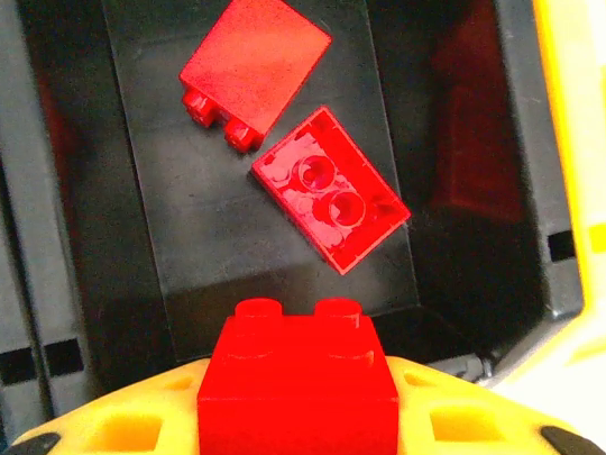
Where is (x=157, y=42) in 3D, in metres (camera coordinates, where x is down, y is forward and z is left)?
(-0.068, 0.158, 0.053)

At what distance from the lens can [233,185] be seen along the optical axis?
0.17 m

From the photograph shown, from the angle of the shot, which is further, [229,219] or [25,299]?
[229,219]

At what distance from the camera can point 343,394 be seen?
0.200 ft

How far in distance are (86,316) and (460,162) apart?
0.10m

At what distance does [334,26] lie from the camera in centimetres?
16.8

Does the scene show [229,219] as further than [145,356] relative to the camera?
Yes

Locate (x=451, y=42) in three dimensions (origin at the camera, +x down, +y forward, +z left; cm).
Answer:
(-5.1, 12.0, -4.1)

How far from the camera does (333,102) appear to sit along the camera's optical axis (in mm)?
169

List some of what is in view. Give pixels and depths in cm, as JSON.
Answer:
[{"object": "red brick", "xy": [296, 382], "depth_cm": 6.4}]

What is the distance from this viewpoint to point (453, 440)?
0.07 m

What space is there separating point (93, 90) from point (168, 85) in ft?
0.13

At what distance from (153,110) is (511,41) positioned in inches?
4.66

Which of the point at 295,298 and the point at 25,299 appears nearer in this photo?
the point at 25,299

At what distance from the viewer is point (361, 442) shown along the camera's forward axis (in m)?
0.06

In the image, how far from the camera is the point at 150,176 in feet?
0.53

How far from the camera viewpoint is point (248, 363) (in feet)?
0.23

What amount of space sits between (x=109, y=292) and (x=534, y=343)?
10.9 centimetres
